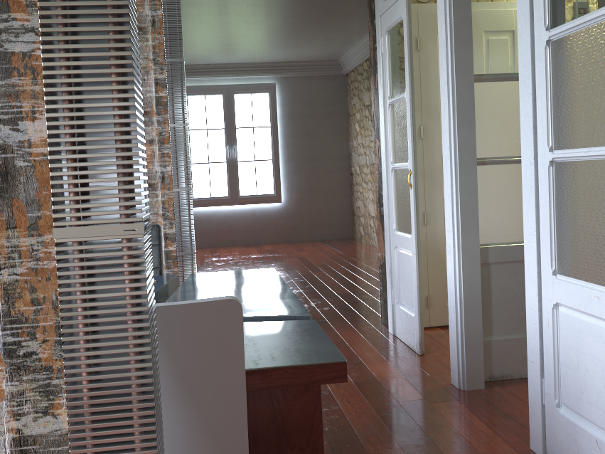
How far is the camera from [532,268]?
2.47 m

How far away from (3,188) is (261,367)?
96cm

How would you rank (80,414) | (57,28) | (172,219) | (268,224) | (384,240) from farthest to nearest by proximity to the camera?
1. (268,224)
2. (384,240)
3. (172,219)
4. (80,414)
5. (57,28)

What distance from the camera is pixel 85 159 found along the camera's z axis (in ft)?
2.79

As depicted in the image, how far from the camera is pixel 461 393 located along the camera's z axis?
324 centimetres

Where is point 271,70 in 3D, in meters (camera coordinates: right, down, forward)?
(-0.51, -2.59, 10.36)

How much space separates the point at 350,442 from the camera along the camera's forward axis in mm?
2705

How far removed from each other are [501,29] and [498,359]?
173 cm

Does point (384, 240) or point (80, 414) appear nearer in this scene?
point (80, 414)

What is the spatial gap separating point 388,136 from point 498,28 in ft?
3.76

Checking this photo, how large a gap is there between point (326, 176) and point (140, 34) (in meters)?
7.06

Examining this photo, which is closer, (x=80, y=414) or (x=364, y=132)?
(x=80, y=414)

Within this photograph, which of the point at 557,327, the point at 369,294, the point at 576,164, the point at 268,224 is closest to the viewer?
the point at 576,164

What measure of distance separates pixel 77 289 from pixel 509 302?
296 centimetres

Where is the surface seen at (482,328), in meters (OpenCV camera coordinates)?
(0.92, 0.52, 3.26)

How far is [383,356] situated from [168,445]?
2.78 meters

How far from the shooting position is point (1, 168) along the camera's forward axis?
80 cm

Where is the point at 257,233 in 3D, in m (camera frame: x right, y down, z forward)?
(-0.76, 0.10, 10.59)

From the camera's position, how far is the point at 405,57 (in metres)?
3.79

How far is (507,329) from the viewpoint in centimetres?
341

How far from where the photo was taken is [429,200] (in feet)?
14.7

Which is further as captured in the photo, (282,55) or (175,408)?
(282,55)

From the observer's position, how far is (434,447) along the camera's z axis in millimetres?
2635
